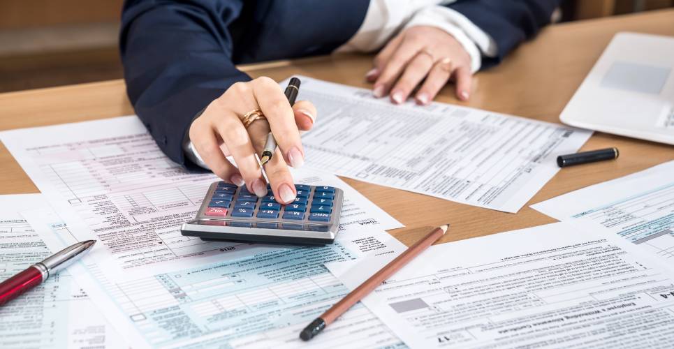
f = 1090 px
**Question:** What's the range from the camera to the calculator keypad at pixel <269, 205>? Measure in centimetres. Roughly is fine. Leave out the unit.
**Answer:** 90

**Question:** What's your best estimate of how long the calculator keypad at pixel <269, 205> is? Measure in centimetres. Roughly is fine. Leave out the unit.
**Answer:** 10

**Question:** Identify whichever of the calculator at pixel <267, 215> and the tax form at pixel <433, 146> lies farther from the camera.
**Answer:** tax form

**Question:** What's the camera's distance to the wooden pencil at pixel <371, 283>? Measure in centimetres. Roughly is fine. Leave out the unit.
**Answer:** 82

